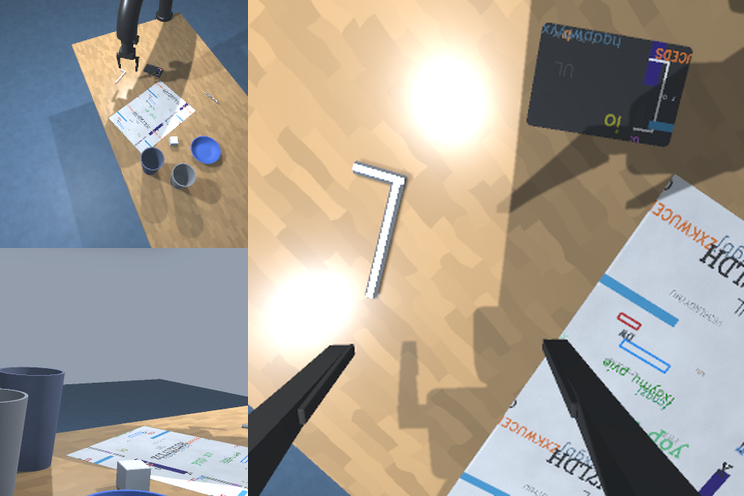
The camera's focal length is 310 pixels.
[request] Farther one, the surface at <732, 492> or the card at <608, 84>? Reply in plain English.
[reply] As for the surface at <732, 492> and the card at <608, 84>, the farther away is the surface at <732, 492>.
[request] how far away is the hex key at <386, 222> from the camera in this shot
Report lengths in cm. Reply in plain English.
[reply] From the viewpoint of this photo, the hex key at <386, 222> is 18.0 centimeters away.
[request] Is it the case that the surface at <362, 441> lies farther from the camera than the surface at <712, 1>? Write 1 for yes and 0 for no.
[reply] 1
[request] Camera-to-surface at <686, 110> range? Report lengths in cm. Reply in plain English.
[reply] Measured from the camera, the surface at <686, 110> is 19.0 centimeters away.
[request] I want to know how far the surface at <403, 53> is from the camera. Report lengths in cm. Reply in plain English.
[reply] From where the picture was taken, the surface at <403, 53> is about 17.2 centimeters away.
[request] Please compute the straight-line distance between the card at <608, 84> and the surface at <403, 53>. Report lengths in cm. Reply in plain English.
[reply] The actual distance between the card at <608, 84> and the surface at <403, 53> is close to 11.7 centimeters.
